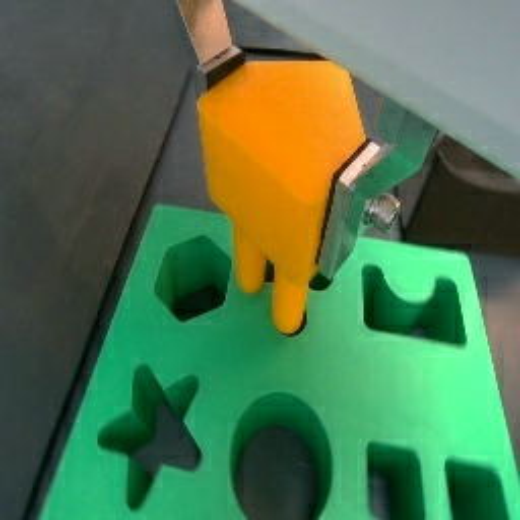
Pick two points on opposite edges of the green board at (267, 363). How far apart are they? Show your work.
Physical span: about 23.4 cm
Edge pixels: (98, 363), (490, 363)
Span in the image = 490 - 98 = 392 px
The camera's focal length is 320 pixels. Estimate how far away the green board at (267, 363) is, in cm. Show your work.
Depth = focal length * physical span / span in the image = 320 * 23.4 / 392 = 19.1 cm
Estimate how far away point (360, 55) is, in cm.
7.3
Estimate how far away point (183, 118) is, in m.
0.374
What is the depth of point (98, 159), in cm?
26.7
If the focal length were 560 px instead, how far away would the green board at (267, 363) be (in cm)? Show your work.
Depth = focal length * physical span / span in the image = 560 * 23.4 / 392 = 33.4 cm
